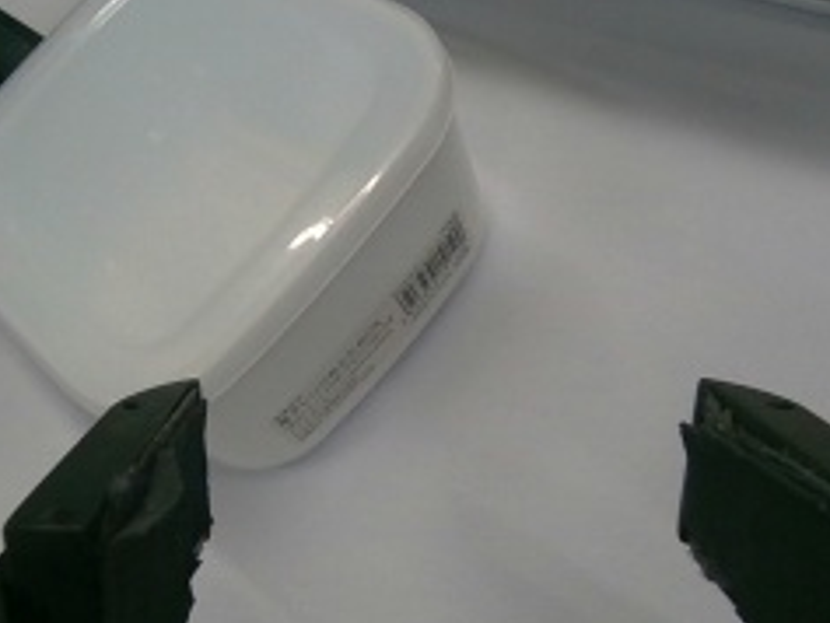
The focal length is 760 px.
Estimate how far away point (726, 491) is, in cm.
9.1
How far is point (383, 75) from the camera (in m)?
0.167
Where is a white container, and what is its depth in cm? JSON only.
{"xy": [208, 222], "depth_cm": 17.0}
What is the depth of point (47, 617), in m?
0.070
